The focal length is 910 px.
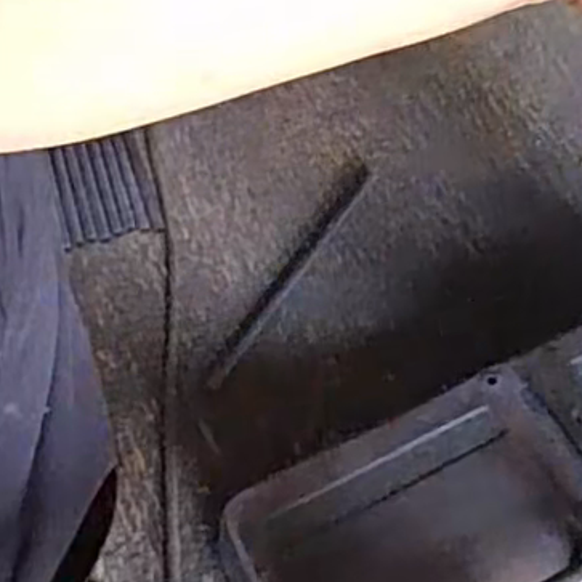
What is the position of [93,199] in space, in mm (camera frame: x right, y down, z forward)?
(-188, -88, 866)

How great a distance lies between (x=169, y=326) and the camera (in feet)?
2.608

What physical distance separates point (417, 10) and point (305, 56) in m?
0.036

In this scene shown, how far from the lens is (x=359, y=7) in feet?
0.834

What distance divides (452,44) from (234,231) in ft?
1.128

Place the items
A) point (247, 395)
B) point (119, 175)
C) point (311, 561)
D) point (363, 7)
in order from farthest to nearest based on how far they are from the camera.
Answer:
point (119, 175), point (247, 395), point (311, 561), point (363, 7)

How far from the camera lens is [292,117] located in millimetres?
932

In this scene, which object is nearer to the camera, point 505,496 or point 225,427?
point 505,496

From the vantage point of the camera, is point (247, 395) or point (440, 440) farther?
point (247, 395)

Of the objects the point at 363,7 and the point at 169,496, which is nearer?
the point at 363,7

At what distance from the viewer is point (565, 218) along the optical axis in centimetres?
85.7

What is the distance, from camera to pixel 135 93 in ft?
0.900

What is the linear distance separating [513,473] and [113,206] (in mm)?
449

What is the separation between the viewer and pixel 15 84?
26.5 cm

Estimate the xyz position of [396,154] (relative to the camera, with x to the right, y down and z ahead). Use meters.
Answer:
(0.107, -0.139, 0.908)

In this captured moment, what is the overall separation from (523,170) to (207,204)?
31.9cm

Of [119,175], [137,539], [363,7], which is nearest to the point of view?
[363,7]

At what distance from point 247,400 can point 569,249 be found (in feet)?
1.083

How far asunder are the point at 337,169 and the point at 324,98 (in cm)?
9.4

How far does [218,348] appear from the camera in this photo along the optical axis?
0.782 meters

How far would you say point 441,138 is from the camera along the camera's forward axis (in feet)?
3.044

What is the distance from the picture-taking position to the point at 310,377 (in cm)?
77.1

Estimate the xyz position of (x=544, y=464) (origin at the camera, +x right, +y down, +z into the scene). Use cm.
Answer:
(17.6, 11.9, 63.5)
